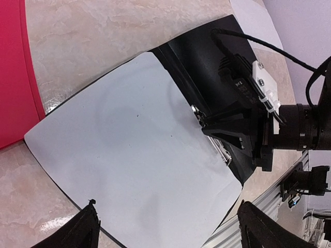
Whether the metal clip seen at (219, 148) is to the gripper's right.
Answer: yes
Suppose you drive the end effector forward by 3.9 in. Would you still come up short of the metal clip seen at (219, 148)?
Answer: yes
